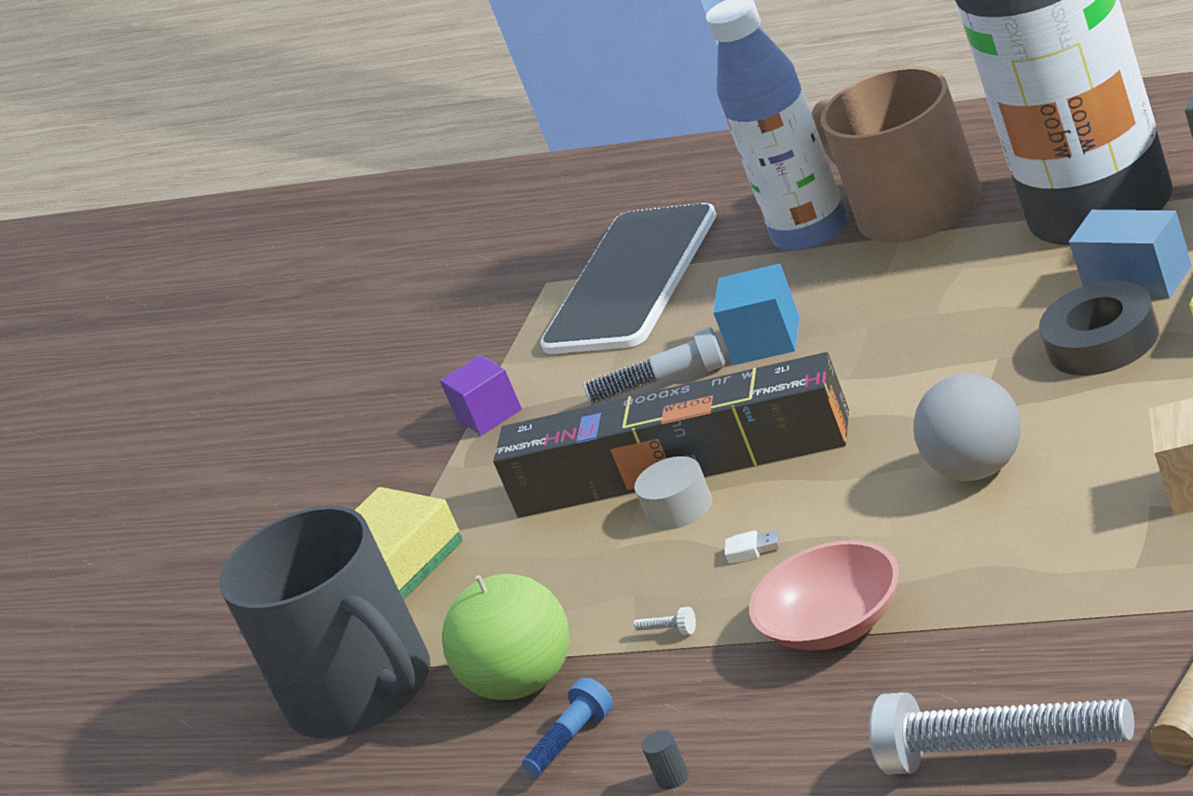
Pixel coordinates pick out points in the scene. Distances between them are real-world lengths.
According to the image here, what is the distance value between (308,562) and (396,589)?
62 millimetres

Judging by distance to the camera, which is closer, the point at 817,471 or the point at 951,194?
the point at 817,471

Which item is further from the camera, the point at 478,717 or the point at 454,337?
the point at 454,337

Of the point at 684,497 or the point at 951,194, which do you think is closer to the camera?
the point at 684,497

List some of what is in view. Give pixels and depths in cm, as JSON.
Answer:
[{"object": "block", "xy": [756, 314], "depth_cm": 187.7}, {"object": "bowl", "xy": [825, 595], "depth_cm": 167.2}]

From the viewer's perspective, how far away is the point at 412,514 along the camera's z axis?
71.84 inches

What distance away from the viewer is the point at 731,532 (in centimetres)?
175.7

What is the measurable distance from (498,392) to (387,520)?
0.448 ft

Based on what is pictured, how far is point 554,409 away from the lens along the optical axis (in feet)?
6.327

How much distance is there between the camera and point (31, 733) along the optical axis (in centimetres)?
183.5

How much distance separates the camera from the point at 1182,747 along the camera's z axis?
146.7cm

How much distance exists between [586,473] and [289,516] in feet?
0.580

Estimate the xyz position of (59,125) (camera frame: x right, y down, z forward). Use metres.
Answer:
(-0.706, -0.358, 4.240)

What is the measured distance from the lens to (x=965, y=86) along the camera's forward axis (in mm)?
3467

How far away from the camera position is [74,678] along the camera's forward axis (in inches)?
73.53

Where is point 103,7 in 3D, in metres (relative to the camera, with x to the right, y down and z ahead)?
(-0.692, -0.548, 4.533)

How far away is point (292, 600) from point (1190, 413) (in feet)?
1.546

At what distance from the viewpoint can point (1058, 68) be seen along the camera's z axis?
1.812 m
